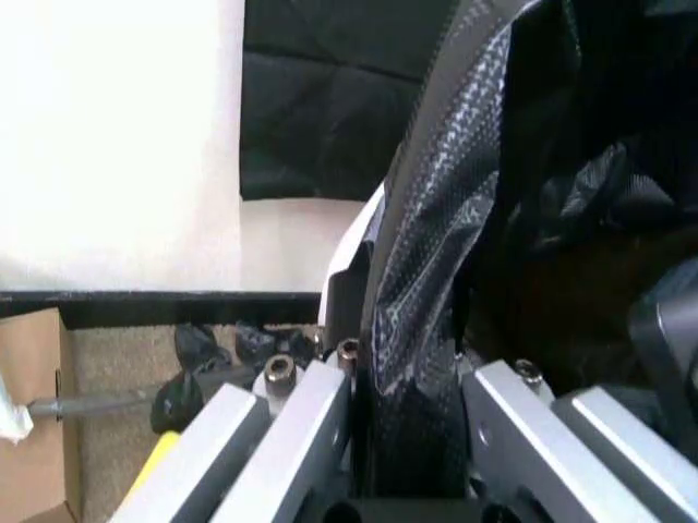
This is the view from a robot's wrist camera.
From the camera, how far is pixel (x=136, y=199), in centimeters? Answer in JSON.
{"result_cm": 38.9}

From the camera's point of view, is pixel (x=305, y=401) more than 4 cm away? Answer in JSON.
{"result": true}

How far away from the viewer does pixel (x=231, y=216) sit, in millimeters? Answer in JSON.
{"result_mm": 444}

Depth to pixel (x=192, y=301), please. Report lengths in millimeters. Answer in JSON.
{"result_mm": 500}

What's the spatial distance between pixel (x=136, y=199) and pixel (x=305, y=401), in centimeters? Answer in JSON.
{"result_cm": 39.2}

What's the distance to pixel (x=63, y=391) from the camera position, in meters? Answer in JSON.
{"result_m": 0.385}

